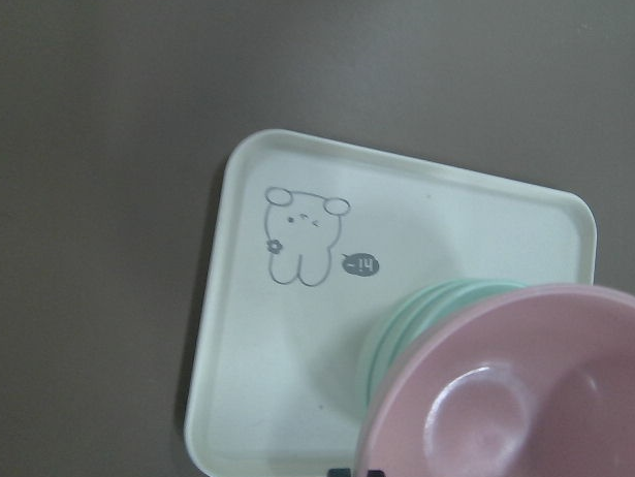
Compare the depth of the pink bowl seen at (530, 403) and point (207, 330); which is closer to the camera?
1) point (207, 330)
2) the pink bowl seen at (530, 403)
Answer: 2
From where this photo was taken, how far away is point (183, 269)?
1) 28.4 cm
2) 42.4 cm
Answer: 1
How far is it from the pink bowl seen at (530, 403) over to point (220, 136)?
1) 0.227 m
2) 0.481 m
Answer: 1
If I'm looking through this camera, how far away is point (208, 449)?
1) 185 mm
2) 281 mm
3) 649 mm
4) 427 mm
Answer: 2
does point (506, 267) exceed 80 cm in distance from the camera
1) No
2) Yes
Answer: 1
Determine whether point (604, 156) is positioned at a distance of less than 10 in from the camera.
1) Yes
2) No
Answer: 2
